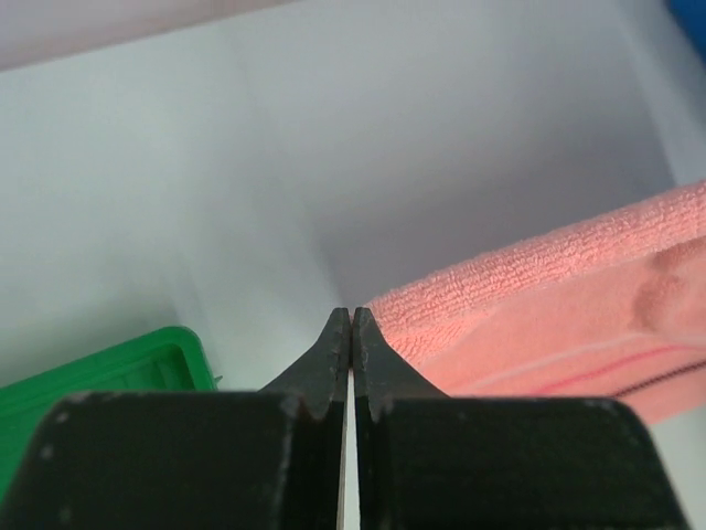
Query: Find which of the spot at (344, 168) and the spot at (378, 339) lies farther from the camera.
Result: the spot at (344, 168)
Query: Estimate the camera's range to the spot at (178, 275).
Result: 35.5 centimeters
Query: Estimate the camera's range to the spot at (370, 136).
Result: 38.5 centimeters
